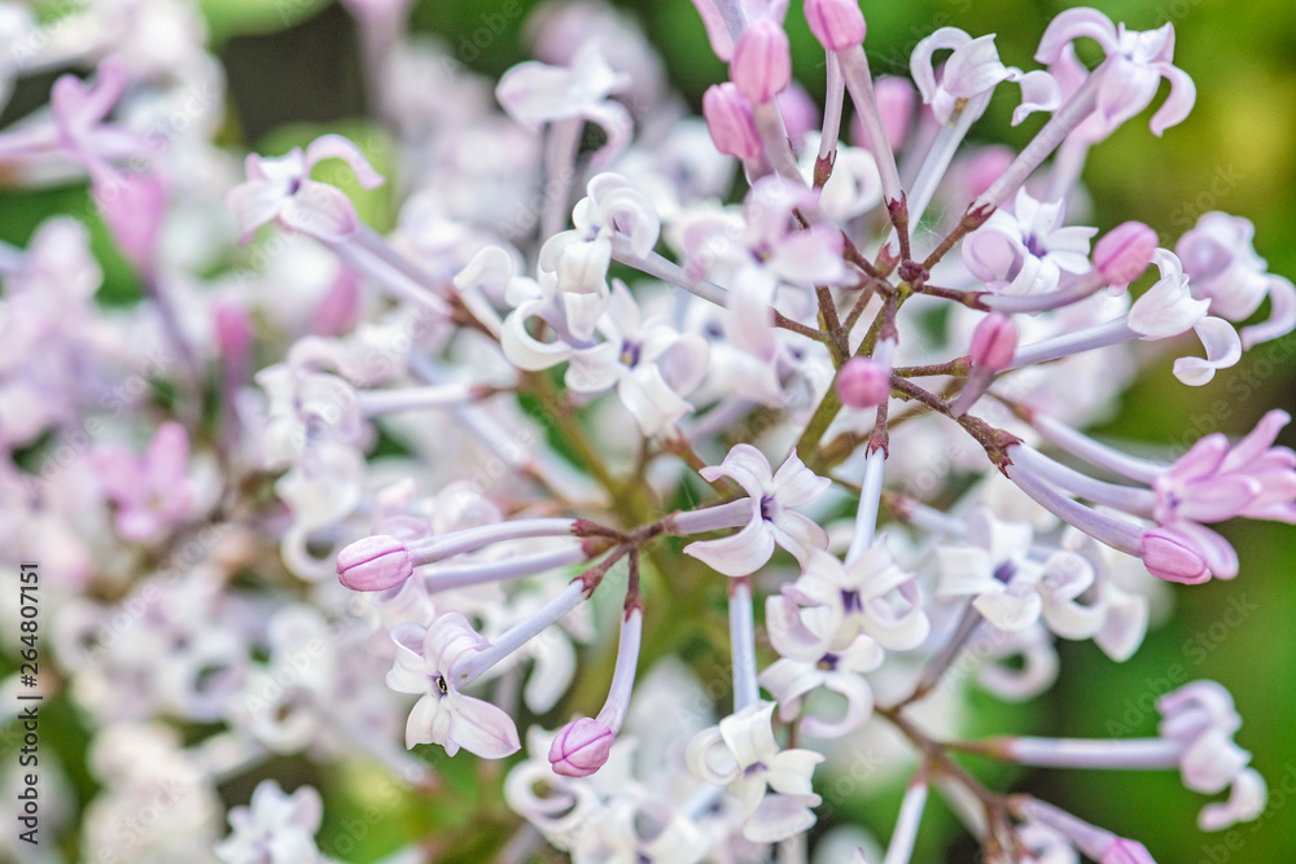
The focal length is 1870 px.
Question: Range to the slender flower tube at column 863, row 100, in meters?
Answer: approximately 0.110 m

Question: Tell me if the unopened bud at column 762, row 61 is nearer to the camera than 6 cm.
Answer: no

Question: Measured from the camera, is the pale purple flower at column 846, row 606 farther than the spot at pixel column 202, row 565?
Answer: no

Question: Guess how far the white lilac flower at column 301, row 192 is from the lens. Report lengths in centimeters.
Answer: approximately 12.1 cm

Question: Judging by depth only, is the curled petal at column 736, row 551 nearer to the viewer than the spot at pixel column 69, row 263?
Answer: yes

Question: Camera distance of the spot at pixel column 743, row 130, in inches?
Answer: approximately 4.1 in

